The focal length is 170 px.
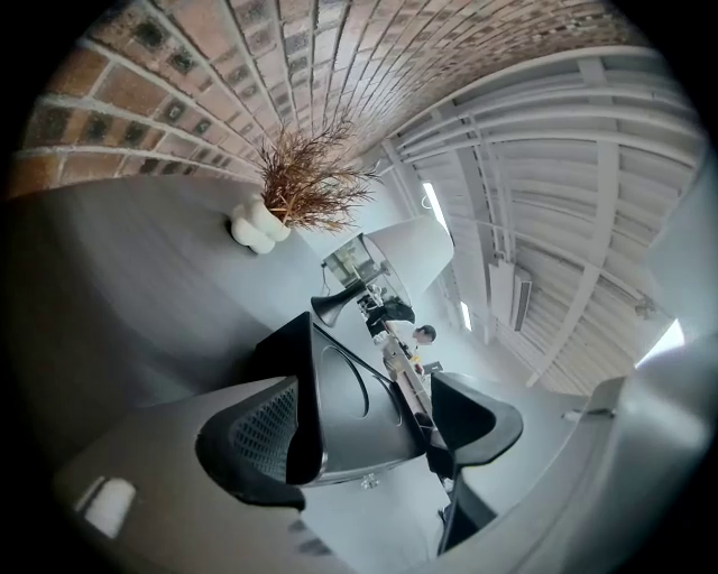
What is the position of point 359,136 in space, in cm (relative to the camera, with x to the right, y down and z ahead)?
(-3.2, -142.8, 126.6)

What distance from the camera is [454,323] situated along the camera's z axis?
4.244m

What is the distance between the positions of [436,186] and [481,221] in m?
1.074

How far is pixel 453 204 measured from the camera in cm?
247.7

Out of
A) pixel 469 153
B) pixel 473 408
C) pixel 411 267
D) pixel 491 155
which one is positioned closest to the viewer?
pixel 473 408

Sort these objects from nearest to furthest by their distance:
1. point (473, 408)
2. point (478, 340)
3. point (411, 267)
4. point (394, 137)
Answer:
point (473, 408) < point (411, 267) < point (394, 137) < point (478, 340)

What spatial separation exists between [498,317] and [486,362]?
143.7 cm

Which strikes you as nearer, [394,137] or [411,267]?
[411,267]

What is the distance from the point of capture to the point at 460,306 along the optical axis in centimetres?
409.0

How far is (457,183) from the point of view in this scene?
210.9 centimetres

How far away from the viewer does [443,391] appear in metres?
0.089

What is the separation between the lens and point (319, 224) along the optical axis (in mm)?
317

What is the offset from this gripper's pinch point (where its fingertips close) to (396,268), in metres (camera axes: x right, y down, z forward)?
(0.059, -0.094, 0.224)

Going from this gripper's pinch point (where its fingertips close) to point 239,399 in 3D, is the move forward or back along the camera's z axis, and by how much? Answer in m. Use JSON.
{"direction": "back", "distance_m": 0.051}

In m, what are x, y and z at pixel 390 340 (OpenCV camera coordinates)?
(0.315, 0.580, 1.845)

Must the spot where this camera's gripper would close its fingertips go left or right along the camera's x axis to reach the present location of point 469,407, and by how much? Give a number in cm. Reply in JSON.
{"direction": "right", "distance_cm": 4.5}

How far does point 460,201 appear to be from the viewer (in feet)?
7.507

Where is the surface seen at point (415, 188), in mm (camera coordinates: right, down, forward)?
(983, -1871, 2826)

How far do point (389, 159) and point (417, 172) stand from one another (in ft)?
2.032

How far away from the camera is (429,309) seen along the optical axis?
4.108m

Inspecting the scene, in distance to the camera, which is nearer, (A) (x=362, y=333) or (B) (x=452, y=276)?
(A) (x=362, y=333)

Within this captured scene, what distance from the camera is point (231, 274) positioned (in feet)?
0.677

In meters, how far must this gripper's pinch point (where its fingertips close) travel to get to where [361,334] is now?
0.574

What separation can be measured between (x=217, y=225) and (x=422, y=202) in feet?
11.053

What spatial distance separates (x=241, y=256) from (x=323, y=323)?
238 mm

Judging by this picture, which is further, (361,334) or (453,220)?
(453,220)

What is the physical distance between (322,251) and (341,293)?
319.2 centimetres
